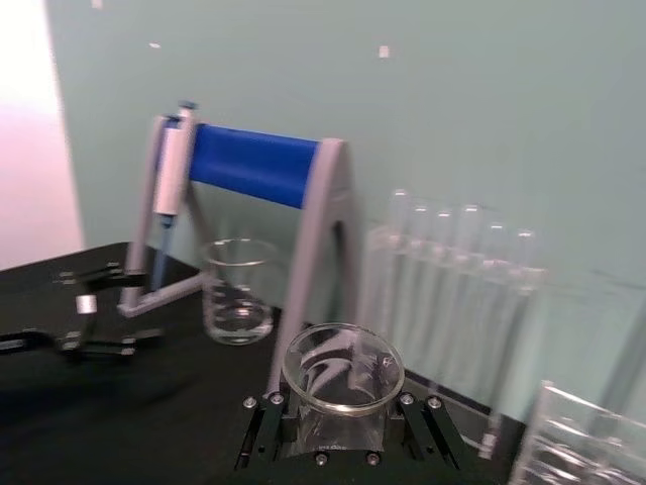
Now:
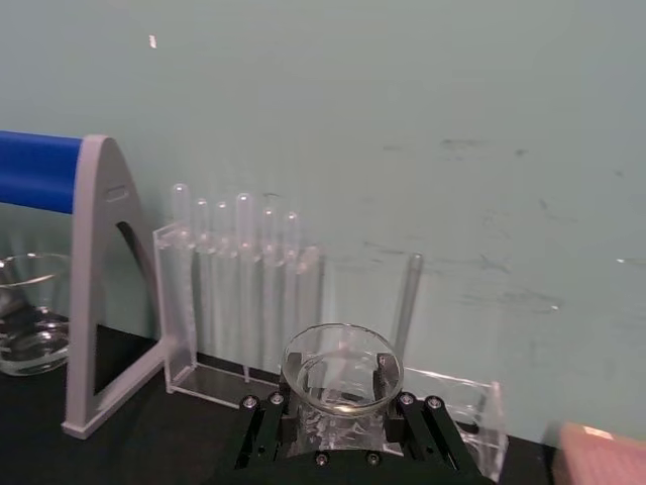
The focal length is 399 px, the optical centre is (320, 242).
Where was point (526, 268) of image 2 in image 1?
out of view
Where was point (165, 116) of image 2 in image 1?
[384, 123]
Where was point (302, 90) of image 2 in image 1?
[547, 100]
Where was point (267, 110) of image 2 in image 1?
[500, 121]
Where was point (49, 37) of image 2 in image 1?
[287, 50]
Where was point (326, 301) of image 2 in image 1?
[531, 327]
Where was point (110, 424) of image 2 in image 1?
hidden
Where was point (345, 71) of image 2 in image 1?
[609, 80]
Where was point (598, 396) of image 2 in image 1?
out of view
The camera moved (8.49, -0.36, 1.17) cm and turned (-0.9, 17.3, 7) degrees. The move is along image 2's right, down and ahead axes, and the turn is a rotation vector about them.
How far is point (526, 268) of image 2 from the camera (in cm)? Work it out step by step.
In image 1: out of view, so can't triangulate
Depth: about 34.7 cm
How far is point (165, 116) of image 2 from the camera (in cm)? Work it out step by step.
In image 1: (384, 123)
Lens distortion: small
With the camera's turn undone = (384, 123) rotated by (0.9, -17.3, -7) degrees = (247, 116)
Shift in x = 247 - 165 = 82 px
Pixels from centre = 247 - 320 = -73 px
Depth = (focal length * move right - pixels from centre * move ahead) / shift = (399 * 8.49 - (-73) * 1.17) / 82 = (3387.51 - (-85.41)) / 82 = 3472.92 / 82 = 42.4 cm
